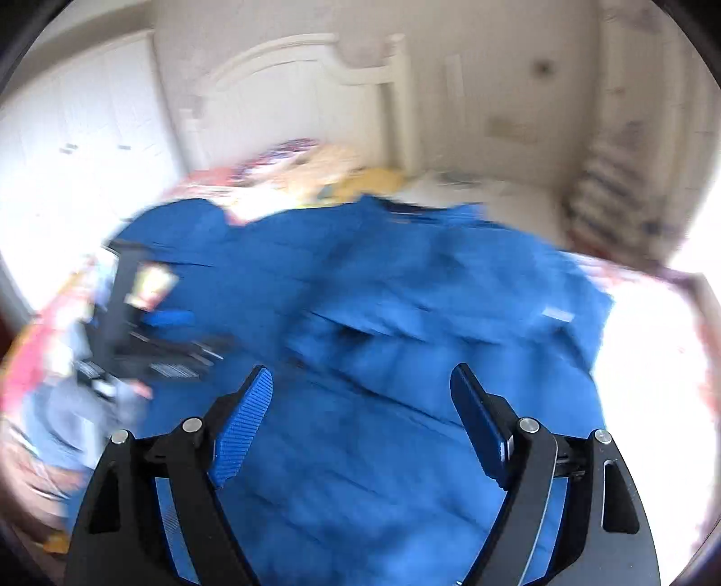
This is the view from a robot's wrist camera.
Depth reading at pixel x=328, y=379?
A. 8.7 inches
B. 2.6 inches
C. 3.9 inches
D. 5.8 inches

A.

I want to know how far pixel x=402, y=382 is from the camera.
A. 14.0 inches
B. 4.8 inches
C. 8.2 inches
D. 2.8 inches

C.

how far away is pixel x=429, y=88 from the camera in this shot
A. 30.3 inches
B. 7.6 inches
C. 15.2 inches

A.

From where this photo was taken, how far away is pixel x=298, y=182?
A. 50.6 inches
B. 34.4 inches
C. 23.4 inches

B.

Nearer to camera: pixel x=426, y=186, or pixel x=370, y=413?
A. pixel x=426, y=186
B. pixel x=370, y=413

B.

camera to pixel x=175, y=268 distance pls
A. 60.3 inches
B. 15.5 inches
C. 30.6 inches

B.

